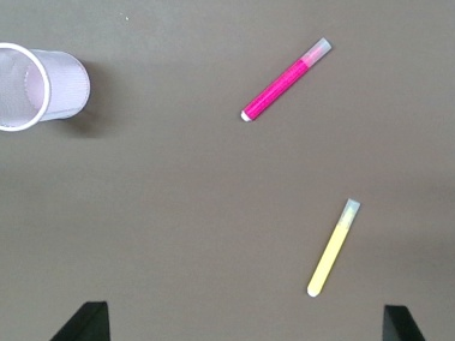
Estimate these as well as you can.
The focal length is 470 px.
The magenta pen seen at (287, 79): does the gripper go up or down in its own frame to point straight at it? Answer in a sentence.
In the gripper frame, pointing straight at the magenta pen seen at (287, 79) requires the gripper to move up.
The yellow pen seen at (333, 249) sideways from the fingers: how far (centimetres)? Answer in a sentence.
The left/right gap between the gripper fingers and the yellow pen seen at (333, 249) measures 7.9 centimetres to the right.
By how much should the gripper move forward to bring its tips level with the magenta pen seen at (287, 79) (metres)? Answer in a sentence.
The remaining forward travel before the fingers are even with the magenta pen seen at (287, 79) is 0.399 metres.
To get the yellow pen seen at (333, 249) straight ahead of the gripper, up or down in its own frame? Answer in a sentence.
For pointing at the yellow pen seen at (333, 249), the required vertical shift in the tool frame is down.
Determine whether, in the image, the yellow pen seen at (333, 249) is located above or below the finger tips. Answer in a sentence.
The yellow pen seen at (333, 249) appears above the finger tips in the image.
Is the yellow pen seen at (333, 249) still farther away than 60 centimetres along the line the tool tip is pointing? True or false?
false
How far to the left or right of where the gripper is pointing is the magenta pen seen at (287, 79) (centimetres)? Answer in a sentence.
The left/right gap between the gripper fingers and the magenta pen seen at (287, 79) measures 2.2 centimetres to the right.
